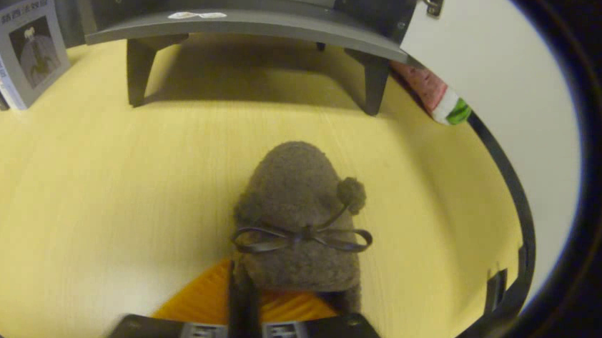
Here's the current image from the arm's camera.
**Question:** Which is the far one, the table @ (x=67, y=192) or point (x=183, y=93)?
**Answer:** point (x=183, y=93)

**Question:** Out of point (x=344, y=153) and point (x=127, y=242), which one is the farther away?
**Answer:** point (x=344, y=153)

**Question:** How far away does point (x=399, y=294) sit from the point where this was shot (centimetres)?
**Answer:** around 16.7 cm

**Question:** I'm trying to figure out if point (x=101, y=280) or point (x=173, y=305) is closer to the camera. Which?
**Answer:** point (x=173, y=305)

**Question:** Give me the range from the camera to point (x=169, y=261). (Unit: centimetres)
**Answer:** around 13.7 cm

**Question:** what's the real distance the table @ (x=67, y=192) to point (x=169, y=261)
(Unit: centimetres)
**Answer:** around 13.3 cm

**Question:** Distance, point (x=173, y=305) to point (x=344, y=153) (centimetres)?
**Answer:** around 22.8 cm

